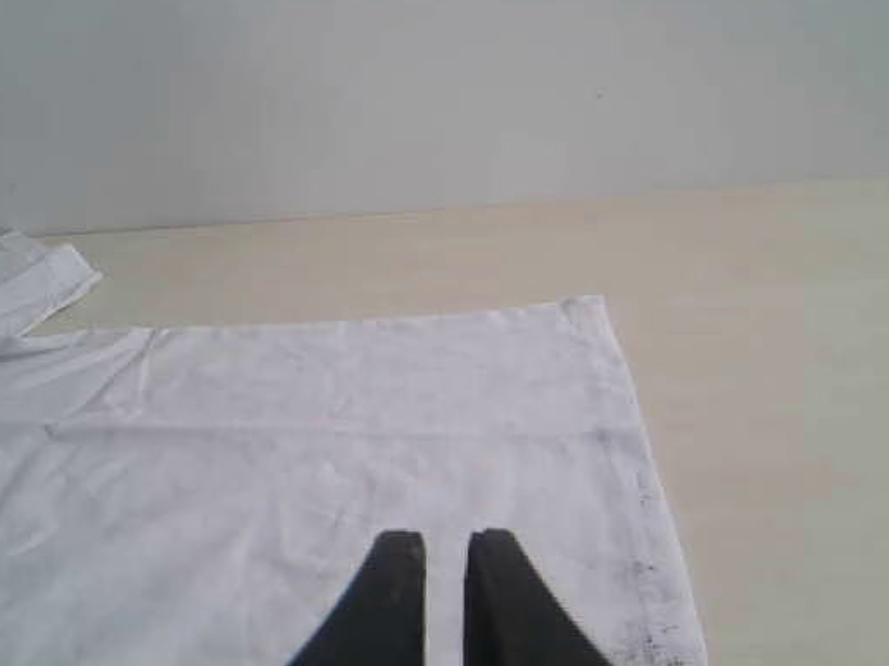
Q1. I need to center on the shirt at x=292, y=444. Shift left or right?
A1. left

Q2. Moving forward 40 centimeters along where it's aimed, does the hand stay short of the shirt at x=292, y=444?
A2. no

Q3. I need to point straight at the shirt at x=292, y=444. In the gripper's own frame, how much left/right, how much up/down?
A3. left: 7.5 centimeters, down: 12.1 centimeters

